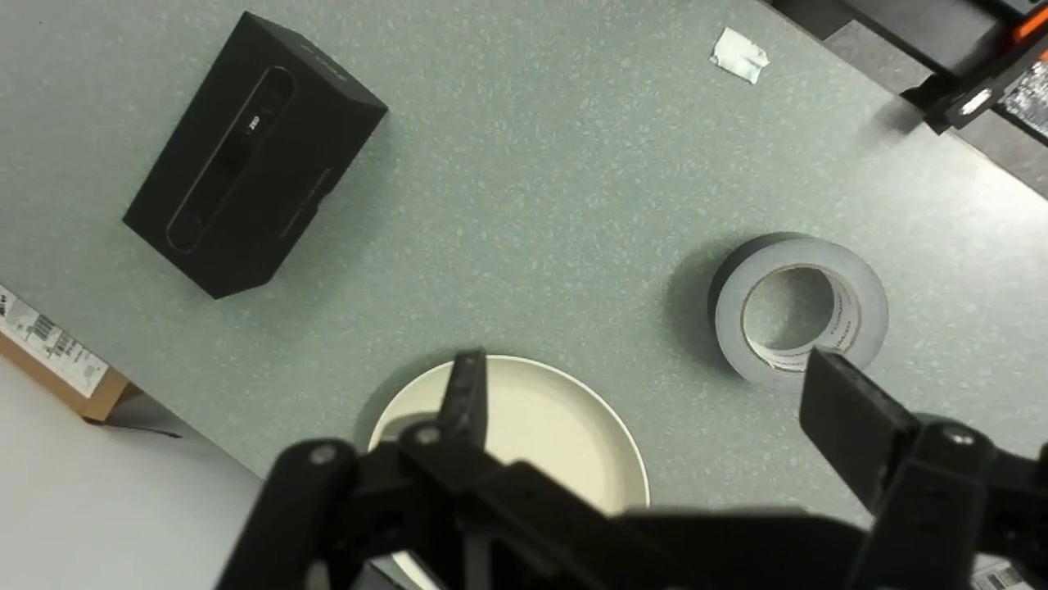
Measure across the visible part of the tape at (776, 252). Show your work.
Real size ≈ 11.7 cm
Edges: (716, 337), (877, 278)
Size in pixels = √((877 − 716)² + (337 − 278)²) = 171 px
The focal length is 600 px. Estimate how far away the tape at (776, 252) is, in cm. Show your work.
Depth = focal length × real size / size in pixels = 600 × 11.7 / 171 = 41.1 cm
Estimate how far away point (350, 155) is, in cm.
52.2
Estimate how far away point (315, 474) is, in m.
0.103
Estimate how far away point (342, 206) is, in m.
0.541
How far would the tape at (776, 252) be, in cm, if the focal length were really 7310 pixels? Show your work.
Depth = focal length × real size / size in pixels = 7310 × 11.7 / 171 = 500.2 cm
